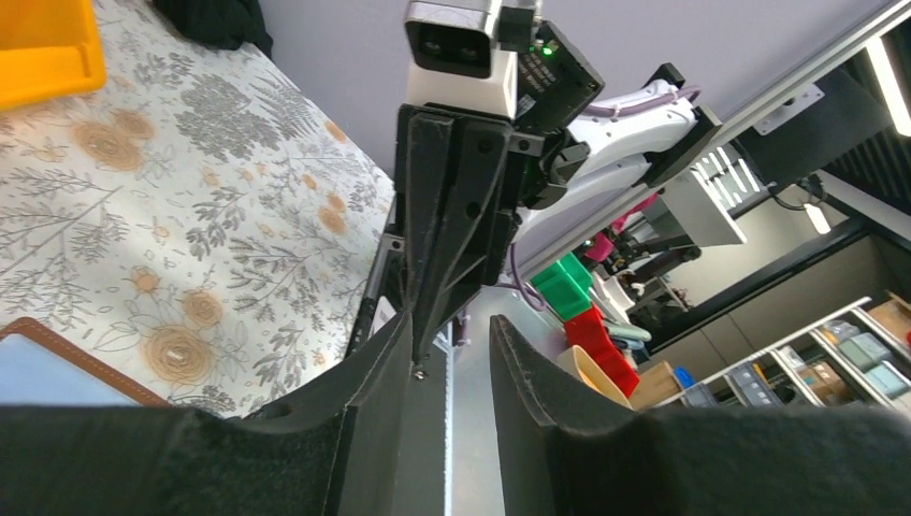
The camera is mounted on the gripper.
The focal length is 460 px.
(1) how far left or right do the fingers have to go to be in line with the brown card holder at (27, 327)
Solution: 20.6 cm left.
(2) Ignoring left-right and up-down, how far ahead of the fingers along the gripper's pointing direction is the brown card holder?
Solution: ~3.6 cm.
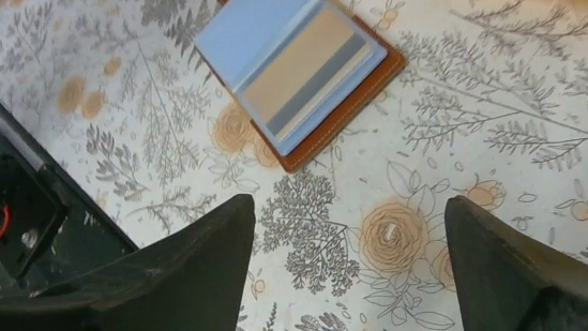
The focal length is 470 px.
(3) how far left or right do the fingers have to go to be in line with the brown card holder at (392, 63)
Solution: 2.6 cm right.
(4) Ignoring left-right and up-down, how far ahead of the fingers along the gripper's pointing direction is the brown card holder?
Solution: ~14.3 cm.
